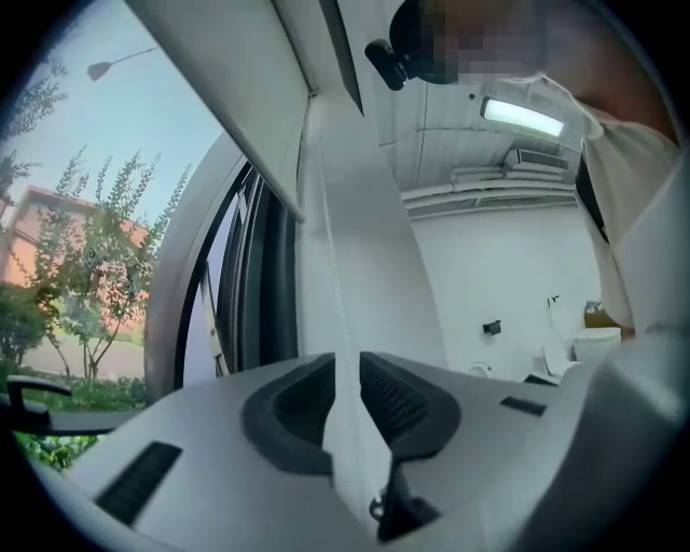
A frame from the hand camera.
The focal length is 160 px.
proximity winner pixel x=225, y=295 vs pixel x=222, y=238:
Pixel x=225, y=295
pixel x=267, y=289 or pixel x=287, y=222 farther away:
Pixel x=287, y=222
pixel x=209, y=348 depth value:
8.8 inches
pixel x=336, y=222 observed depth:
12.3 inches
pixel x=392, y=239 depth value:
10.7 inches
